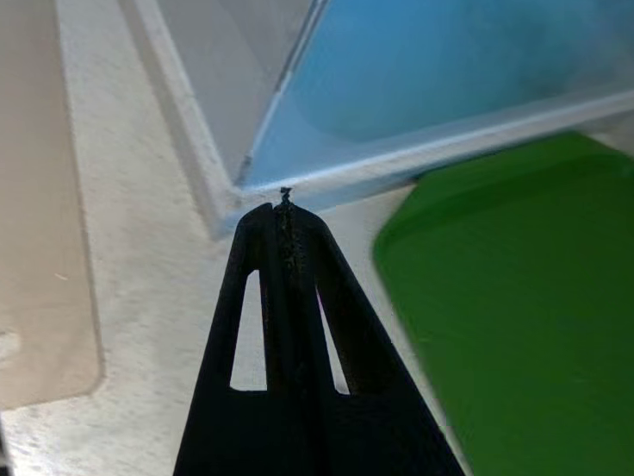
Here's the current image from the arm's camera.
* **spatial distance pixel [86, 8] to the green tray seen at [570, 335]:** 482 mm
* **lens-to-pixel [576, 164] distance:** 535 mm
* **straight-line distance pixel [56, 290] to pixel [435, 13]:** 284 mm
